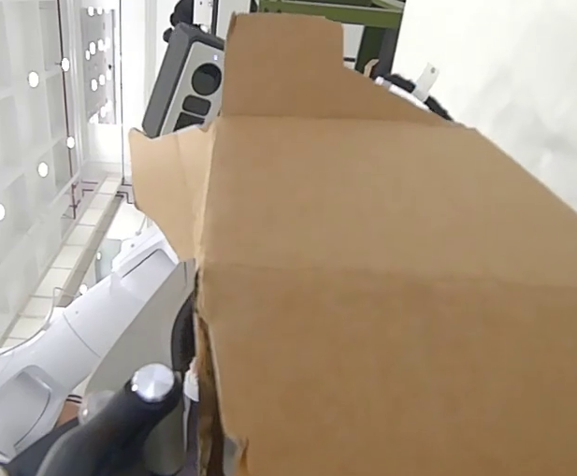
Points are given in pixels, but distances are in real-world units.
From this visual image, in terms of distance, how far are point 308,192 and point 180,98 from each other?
0.520 feet

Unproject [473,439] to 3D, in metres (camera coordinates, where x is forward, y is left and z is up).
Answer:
(0.071, -0.029, -0.031)

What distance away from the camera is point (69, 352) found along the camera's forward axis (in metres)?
0.54

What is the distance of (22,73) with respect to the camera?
5.87 meters

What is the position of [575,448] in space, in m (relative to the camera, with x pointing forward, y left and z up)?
(0.073, -0.046, -0.033)

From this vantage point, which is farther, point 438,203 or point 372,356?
point 438,203

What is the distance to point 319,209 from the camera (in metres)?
0.10

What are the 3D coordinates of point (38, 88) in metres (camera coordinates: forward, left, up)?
(6.258, 3.788, 2.310)

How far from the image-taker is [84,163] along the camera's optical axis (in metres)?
6.86

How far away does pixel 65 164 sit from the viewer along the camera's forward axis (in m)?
6.89

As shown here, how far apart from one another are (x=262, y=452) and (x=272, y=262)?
0.03 metres

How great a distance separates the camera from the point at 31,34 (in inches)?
235.51

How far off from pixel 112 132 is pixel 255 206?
24.526ft

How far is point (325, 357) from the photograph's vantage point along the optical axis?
74 millimetres

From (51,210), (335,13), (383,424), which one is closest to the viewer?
(383,424)

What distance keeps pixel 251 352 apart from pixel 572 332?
0.06 meters

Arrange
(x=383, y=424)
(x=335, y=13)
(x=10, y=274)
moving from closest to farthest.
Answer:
(x=383, y=424), (x=335, y=13), (x=10, y=274)

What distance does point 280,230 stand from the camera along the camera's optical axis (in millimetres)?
93

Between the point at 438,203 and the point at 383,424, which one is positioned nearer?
the point at 383,424

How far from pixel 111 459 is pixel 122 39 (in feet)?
25.10

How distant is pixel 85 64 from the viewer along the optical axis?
6657 millimetres

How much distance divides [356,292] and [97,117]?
7677mm

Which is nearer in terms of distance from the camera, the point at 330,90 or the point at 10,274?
the point at 330,90
